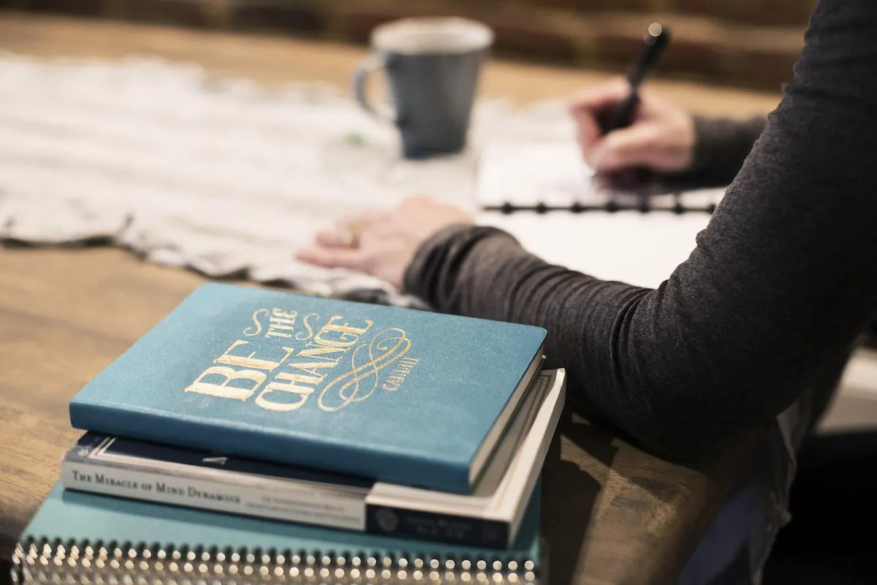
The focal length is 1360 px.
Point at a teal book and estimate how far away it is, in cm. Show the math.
Pixel: (319, 385)
Opposite edges: (95, 378), (522, 392)
Span in the image = √((522 - 95)² + (392 - 378)²) = 427 px
Physical span ≈ 22.9 cm
Distance = focal length · physical span / span in the image = 1360 · 22.9 / 427 = 72.9 cm
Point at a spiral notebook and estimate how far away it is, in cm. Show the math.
Pixel: (570, 184)
Opposite edges: (479, 170), (718, 203)
Span in the image = √((718 - 479)² + (203 - 170)²) = 241 px
Physical span ≈ 18.2 cm
Distance = focal length · physical span / span in the image = 1360 · 18.2 / 241 = 102.7 cm
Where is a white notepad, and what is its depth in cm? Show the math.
Pixel: (588, 229)
Opposite edges: (478, 175), (690, 251)
Span in the image = √((690 - 478)² + (251 - 175)²) = 225 px
Physical span ≈ 16.0 cm
Distance = focal length · physical span / span in the image = 1360 · 16.0 / 225 = 96.7 cm
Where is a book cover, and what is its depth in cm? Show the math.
Pixel: (332, 489)
Opposite edges: (65, 482), (535, 479)
Span in the image = √((535 - 65)² + (482 - 479)²) = 470 px
Physical span ≈ 24.1 cm
Distance = focal length · physical span / span in the image = 1360 · 24.1 / 470 = 69.7 cm
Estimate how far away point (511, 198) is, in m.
1.012
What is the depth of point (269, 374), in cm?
73.7
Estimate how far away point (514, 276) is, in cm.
83.2
